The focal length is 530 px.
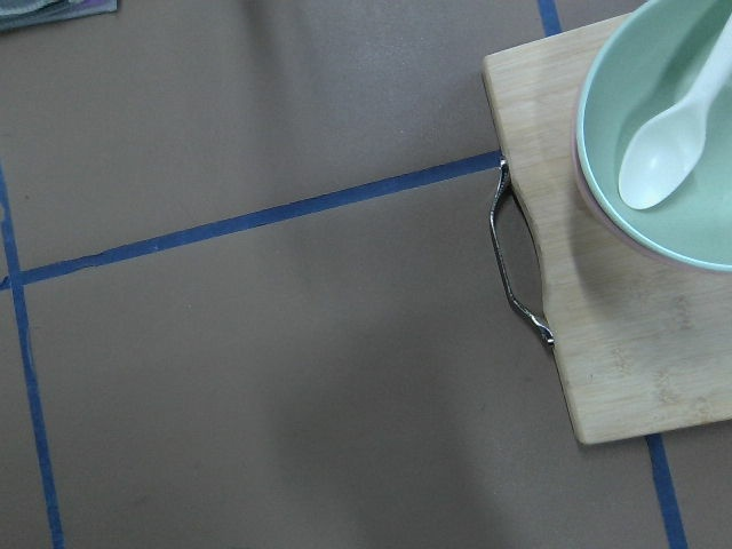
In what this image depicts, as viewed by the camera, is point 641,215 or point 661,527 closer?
point 641,215

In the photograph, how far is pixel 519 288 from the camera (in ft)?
1.073

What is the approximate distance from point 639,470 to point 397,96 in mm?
273

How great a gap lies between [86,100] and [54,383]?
206 mm

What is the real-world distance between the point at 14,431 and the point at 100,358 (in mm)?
88

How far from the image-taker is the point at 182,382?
0.362 m

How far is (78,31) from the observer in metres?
0.385

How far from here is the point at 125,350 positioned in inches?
14.56

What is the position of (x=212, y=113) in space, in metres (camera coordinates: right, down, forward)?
(-0.107, -0.110, 0.365)

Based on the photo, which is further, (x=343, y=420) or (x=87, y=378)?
(x=87, y=378)

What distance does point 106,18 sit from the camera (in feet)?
1.251

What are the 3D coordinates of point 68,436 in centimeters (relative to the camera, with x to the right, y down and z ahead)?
(-21.3, 11.6, 37.5)

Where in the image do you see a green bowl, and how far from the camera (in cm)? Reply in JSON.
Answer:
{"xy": [618, 112], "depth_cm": 27.4}

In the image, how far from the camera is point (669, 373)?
0.298m

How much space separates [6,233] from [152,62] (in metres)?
0.167

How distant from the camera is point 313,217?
0.350 meters

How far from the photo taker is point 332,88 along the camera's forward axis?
35.1cm

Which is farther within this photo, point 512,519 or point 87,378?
point 87,378

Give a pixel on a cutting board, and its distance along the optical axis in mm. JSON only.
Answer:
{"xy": [618, 285], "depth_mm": 304}
